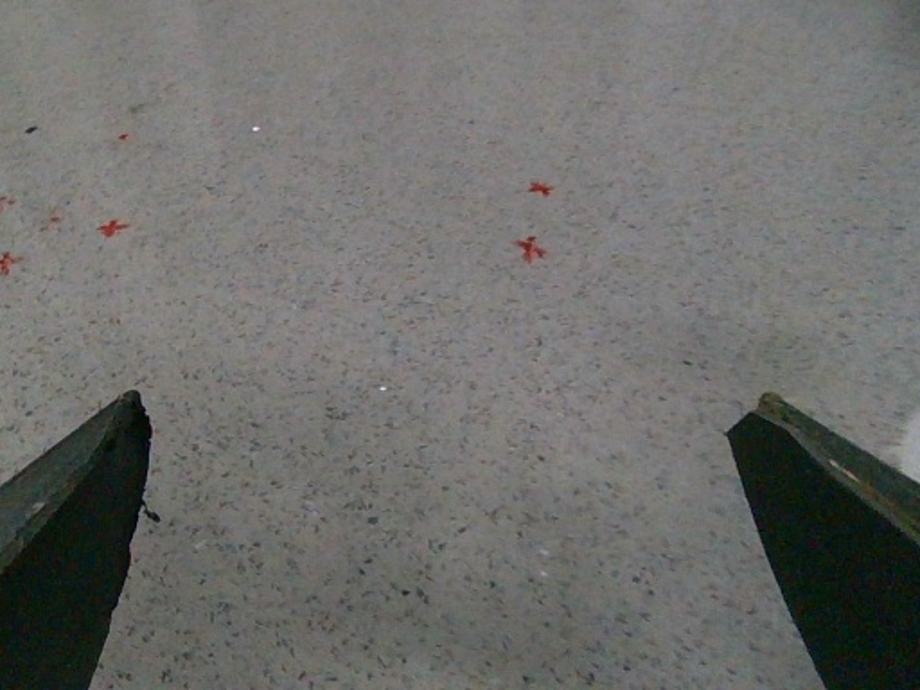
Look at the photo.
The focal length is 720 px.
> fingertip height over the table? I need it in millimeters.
roughly 140 mm
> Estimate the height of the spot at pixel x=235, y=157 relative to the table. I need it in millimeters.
roughly 0 mm
